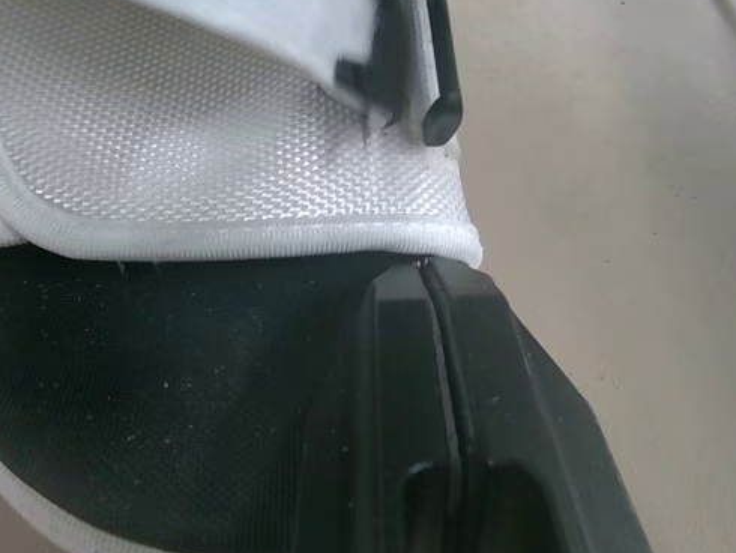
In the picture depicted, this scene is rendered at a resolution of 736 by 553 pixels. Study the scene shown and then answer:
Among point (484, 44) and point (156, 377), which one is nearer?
point (156, 377)

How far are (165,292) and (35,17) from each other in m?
0.05

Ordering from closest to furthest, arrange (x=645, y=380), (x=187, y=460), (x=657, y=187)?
(x=187, y=460) → (x=645, y=380) → (x=657, y=187)

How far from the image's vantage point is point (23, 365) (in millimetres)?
89

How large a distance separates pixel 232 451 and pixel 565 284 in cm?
7.8

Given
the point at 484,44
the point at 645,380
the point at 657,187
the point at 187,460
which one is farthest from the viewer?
the point at 484,44

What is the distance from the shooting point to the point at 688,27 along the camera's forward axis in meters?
0.19

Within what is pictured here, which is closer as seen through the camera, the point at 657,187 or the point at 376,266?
the point at 376,266

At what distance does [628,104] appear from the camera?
0.541 feet

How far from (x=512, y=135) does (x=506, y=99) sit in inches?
0.60

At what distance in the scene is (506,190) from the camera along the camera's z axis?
5.61 inches

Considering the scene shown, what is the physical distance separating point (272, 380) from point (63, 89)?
5.6 cm

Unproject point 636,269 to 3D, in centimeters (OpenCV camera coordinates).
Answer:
(6.0, -0.2, 13.0)

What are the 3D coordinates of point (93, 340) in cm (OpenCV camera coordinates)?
(-4.2, 1.0, 9.0)

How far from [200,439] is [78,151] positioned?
0.157ft

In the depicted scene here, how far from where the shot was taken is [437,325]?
6.8 cm

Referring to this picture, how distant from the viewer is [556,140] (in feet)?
0.51

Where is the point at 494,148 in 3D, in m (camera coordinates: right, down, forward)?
(0.033, -0.033, 0.151)

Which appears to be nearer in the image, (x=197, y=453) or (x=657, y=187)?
(x=197, y=453)

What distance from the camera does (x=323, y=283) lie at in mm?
95

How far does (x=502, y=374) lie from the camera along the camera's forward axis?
6.2 cm

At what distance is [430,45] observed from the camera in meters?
0.10

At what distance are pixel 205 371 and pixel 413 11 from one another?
6.9 cm
